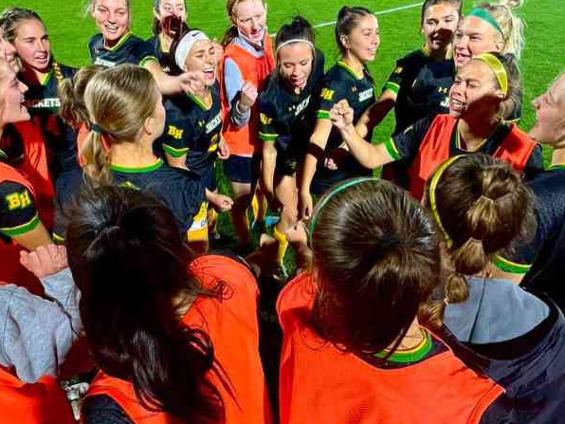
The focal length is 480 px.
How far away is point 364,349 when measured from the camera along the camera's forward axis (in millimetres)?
1235

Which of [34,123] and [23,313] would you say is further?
[34,123]

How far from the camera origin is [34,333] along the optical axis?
1372 mm

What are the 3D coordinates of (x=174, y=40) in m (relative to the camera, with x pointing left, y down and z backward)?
(1.18, -1.87, -5.19)

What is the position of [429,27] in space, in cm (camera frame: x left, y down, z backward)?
(-126, -157, -417)

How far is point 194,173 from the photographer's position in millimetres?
3545

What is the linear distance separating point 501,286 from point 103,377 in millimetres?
1278

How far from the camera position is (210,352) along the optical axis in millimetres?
1280

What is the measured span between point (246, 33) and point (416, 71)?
1546 mm

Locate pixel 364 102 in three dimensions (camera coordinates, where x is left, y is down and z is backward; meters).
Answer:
(-0.67, -0.89, -3.96)

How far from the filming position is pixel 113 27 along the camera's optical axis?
4708 millimetres

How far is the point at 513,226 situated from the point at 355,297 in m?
0.88

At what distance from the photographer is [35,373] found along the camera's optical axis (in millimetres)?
1397

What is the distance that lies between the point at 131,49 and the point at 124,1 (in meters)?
0.46

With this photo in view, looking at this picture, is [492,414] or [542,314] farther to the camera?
[542,314]

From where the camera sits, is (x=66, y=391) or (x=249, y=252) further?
(x=249, y=252)

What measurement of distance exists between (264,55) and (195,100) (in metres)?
1.38

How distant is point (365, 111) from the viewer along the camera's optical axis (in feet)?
13.1

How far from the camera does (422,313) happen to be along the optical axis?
4.38 ft

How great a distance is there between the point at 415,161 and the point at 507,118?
1.89ft

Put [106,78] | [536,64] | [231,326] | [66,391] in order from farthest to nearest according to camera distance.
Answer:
[536,64] → [66,391] → [106,78] → [231,326]

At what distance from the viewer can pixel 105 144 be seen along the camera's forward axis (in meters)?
2.41

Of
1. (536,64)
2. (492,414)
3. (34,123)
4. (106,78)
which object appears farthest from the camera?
(536,64)
